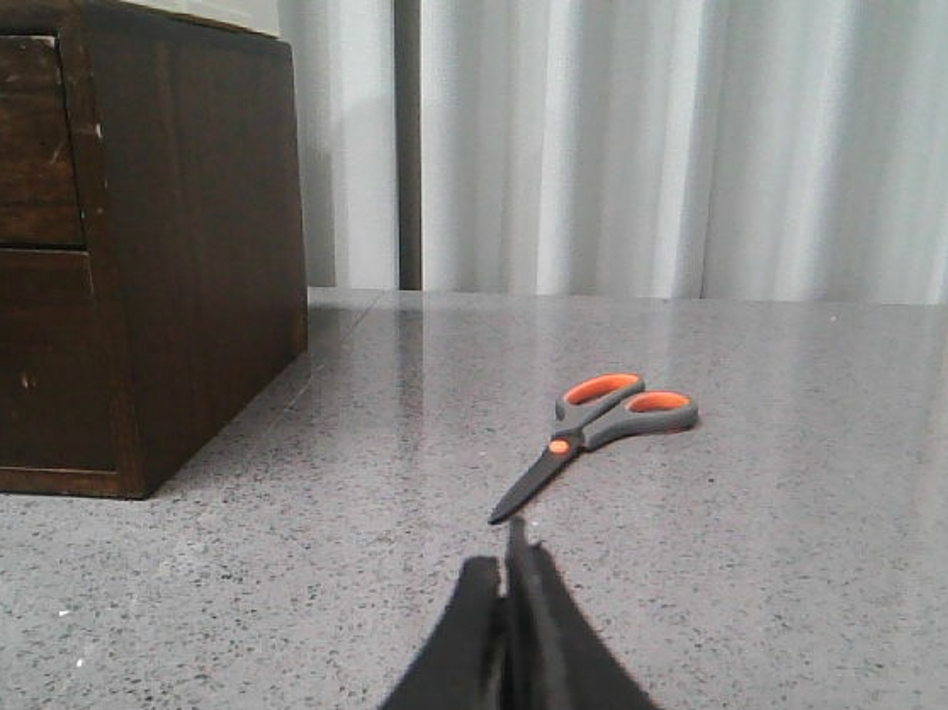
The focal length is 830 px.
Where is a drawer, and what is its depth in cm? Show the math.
Location: (16, 165)
Edge pixels: (20, 36), (20, 243)
Span in the image = 243 − 36 = 207 px
Real span ≈ 7.9 cm
Distance = focal length × real span / span in the image = 830 × 7.9 / 207 = 31.7 cm
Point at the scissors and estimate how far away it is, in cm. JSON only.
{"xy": [605, 408], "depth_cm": 49.4}
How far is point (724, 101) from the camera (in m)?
0.741
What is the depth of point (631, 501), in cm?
39.6
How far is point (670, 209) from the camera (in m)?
0.765
